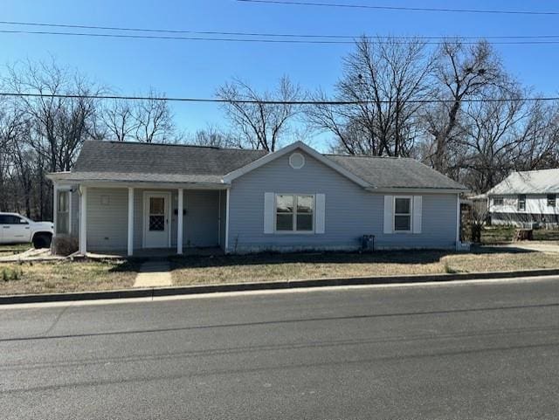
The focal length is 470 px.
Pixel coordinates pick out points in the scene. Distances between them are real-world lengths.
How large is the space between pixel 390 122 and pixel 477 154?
34.4 feet

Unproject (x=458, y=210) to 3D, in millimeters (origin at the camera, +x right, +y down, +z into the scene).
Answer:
(7022, 34, 18281)

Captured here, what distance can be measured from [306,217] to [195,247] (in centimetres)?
414

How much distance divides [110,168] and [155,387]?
12807 mm

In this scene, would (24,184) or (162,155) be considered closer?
(162,155)

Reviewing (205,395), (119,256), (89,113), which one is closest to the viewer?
(205,395)

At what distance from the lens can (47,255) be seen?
1548cm

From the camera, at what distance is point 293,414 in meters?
3.79

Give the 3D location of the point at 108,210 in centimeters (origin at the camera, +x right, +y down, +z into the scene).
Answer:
(-583, 3, 1595)

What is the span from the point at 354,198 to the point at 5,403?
14.1m

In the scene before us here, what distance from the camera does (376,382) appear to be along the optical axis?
451 centimetres

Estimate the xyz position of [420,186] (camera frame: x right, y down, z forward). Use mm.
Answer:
(5250, -878, 17391)

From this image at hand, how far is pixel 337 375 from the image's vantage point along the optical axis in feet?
15.5

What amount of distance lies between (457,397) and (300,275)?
723 centimetres

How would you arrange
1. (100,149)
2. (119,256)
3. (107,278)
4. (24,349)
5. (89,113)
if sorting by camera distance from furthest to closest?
(89,113) → (100,149) → (119,256) → (107,278) → (24,349)

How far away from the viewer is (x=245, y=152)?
757 inches

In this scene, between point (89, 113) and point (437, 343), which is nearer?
point (437, 343)

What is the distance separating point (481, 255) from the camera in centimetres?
1587

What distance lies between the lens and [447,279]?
37.1 ft

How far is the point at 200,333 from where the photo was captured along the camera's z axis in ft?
21.1

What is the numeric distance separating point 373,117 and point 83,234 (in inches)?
1159

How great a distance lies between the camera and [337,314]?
7523 millimetres
